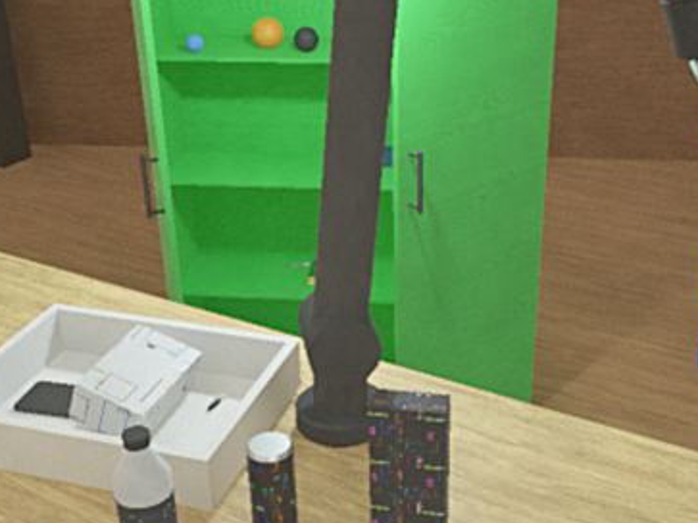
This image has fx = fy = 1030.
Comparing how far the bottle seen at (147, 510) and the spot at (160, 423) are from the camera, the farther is the spot at (160, 423).
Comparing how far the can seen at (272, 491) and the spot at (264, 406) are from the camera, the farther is the spot at (264, 406).
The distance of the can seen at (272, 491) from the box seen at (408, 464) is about 0.154 m.
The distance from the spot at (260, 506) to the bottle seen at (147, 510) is 0.129 m.
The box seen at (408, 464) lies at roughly 1.131 m from the camera.
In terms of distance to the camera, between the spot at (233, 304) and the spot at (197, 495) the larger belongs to the spot at (233, 304).
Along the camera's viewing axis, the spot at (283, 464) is 1.120 m out.
